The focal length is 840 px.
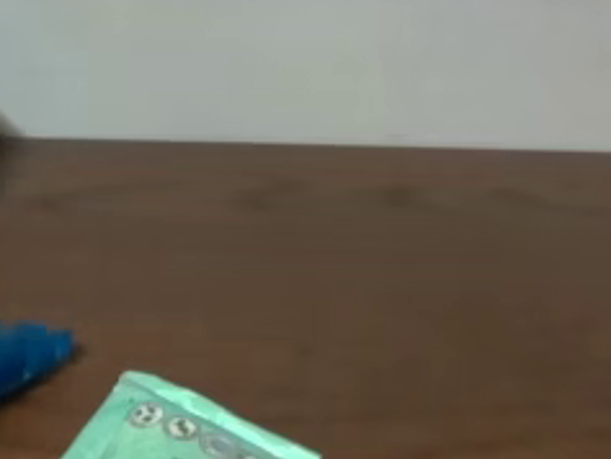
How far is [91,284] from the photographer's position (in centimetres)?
44.0

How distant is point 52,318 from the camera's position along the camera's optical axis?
41.0 cm

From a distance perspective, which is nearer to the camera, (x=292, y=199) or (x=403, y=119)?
(x=292, y=199)

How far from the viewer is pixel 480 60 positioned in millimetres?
597

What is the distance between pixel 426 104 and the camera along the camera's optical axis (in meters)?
0.610

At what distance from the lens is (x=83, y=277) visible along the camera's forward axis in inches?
17.49

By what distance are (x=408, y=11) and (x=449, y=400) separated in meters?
0.296

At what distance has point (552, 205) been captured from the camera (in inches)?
21.89

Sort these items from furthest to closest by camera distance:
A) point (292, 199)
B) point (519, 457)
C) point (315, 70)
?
point (315, 70) > point (292, 199) > point (519, 457)

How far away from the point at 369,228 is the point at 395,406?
0.533 feet

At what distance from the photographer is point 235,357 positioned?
39.5 centimetres

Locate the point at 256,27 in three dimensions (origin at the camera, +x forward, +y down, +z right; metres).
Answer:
(0.577, -0.137, -0.035)

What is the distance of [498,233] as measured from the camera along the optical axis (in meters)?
0.520

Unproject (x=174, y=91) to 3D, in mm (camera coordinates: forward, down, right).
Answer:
(595, -98, -95)

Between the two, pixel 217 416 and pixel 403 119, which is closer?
pixel 217 416

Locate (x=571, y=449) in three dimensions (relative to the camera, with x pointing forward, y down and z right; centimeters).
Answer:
(36.0, 9.0, 10.6)

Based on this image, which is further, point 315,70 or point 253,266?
point 315,70

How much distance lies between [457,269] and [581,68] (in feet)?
0.674

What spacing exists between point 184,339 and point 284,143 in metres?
0.247

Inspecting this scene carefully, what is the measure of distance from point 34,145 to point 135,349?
0.260 metres

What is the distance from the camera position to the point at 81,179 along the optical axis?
0.550 metres

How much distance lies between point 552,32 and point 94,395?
39.7cm

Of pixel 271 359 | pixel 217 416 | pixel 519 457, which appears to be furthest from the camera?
pixel 271 359
